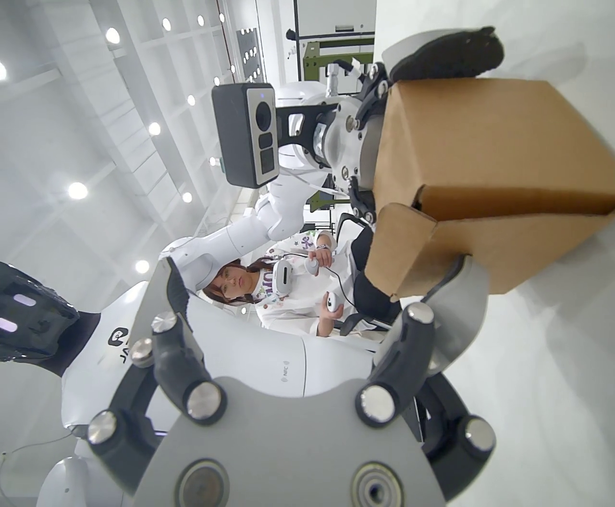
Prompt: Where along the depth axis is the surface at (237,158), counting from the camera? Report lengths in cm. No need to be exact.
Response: 18 cm.

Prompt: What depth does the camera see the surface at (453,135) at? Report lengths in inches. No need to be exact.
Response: 4 in.

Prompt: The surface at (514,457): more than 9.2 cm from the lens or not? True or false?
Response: True.

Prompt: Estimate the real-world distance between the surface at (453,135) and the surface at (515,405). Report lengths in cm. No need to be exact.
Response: 17 cm.

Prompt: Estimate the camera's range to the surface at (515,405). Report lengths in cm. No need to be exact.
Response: 13 cm.

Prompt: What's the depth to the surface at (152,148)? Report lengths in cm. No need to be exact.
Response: 468 cm.

